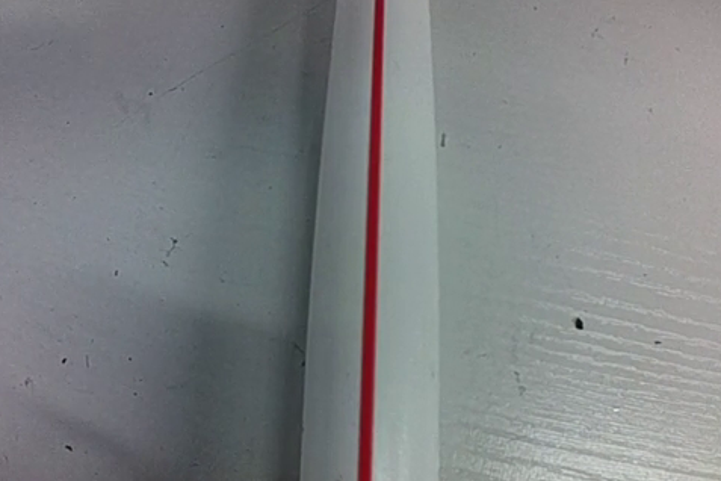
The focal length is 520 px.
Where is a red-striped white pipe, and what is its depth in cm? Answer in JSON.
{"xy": [369, 468], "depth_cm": 8.6}
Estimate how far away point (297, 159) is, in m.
0.130
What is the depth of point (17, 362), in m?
0.112
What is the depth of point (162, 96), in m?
0.142
